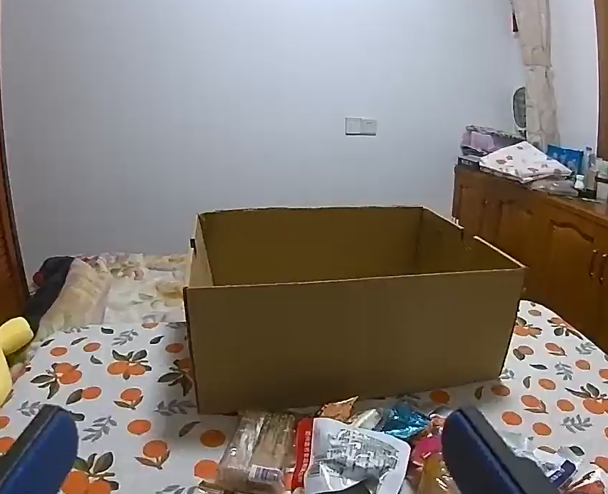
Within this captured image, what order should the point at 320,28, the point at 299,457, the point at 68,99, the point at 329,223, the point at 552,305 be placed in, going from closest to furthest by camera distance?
the point at 299,457 < the point at 329,223 < the point at 552,305 < the point at 68,99 < the point at 320,28

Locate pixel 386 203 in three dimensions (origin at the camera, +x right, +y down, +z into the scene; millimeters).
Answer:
(465, -244, 2429)

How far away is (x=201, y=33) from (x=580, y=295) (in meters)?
2.057

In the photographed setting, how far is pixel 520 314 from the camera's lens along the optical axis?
21.79 inches

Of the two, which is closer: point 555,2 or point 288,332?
point 288,332

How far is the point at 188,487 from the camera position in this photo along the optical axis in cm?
27.3

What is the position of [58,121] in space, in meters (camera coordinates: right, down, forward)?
(-1.216, -0.663, 1.911)

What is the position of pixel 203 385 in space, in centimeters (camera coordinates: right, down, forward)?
(-8.2, 11.4, 34.3)

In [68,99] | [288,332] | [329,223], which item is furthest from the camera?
[68,99]

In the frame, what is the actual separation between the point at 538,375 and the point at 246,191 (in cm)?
195.8

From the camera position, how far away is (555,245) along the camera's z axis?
1.647 meters

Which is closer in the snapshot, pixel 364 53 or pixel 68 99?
pixel 68 99

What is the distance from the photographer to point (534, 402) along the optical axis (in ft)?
1.215

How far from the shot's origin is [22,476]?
0.215 ft

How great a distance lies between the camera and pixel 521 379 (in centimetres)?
41.0

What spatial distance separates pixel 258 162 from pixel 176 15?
0.875m

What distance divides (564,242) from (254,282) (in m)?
1.532

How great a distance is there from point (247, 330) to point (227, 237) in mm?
231

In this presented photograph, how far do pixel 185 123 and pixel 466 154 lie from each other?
1.537 metres

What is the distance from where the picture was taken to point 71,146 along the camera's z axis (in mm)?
1964

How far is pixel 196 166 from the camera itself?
7.042 ft

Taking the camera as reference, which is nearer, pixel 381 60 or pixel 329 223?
pixel 329 223

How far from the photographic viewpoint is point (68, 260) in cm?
118.8
